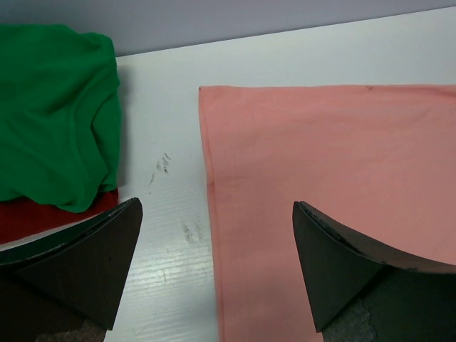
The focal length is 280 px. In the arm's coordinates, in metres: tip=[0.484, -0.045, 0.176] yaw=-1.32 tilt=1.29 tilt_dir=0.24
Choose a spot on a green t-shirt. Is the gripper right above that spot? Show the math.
Green t-shirt: pixel (60, 114)
Going straight down, the gripper lands at: (217, 250)
Error right in the picture ≈ -0.159 m
Error up in the picture ≈ 0.119 m
Picture right, in the arm's axes = (cos(yaw), sin(yaw)) = (cos(-1.32), sin(-1.32)) = (0.248, -0.969)
Picture up, in the arm's axes = (-sin(yaw), cos(yaw)) = (0.969, 0.248)
Move = error right * picture right + error up * picture up = -0.159 * (0.248, -0.969) + 0.119 * (0.969, 0.248) = (0.076, 0.184) m
Target = tip + move = (0.484, -0.045) + (0.076, 0.184) = (0.560, 0.139) m
Length of the move = sqrt(0.076^2 + 0.184^2) = 0.199 m
Lined up (within 0.02 m)? 0.199 >= 0.02, so no
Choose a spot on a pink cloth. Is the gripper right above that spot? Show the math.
Pink cloth: pixel (366, 153)
Going straight down, the gripper lands at: (217, 250)
Error right in the picture ≈ 0.181 m
Error up in the picture ≈ 0.118 m
Picture right, in the arm's axes = (cos(yaw), sin(yaw)) = (cos(-1.32), sin(-1.32)) = (0.248, -0.969)
Picture up, in the arm's axes = (-sin(yaw), cos(yaw)) = (0.969, 0.248)
Move = error right * picture right + error up * picture up = 0.181 * (0.248, -0.969) + 0.118 * (0.969, 0.248) = (0.159, -0.146) m
Target = tip + move = (0.484, -0.045) + (0.159, -0.146) = (0.643, -0.191) m
Length of the move = sqrt(0.159^2 + (-0.146)^2) = 0.216 m
Lined up (within 0.02 m)? 0.216 >= 0.02, so no
